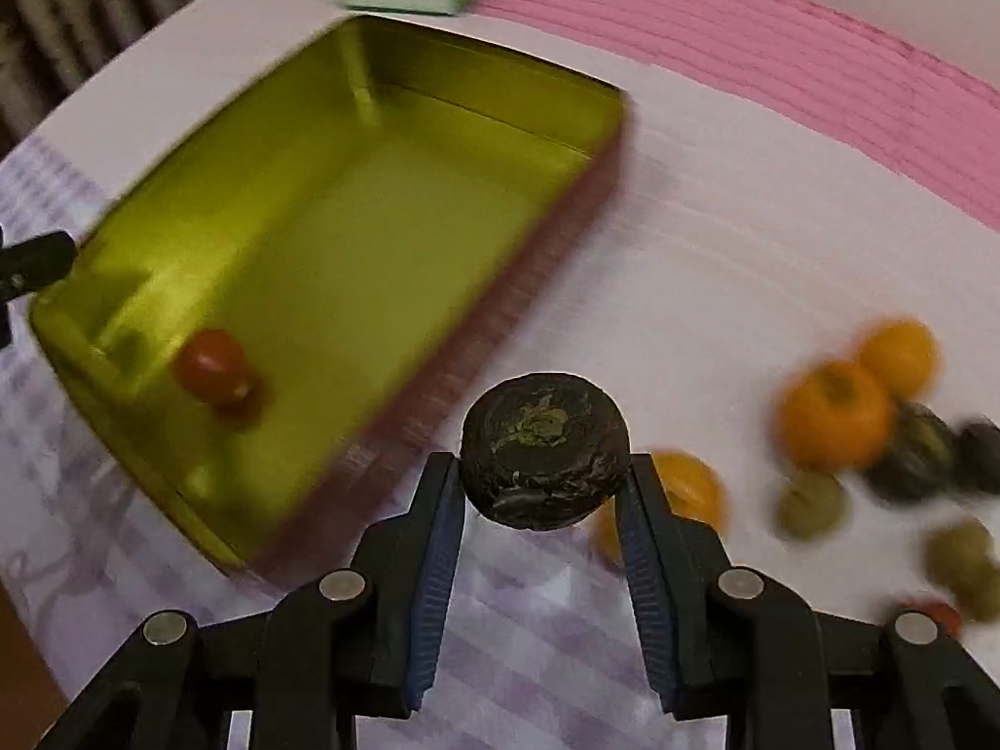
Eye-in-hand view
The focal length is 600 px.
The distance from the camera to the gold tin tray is 28 cm.
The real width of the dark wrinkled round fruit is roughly 3 cm.
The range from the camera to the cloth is 16 cm.
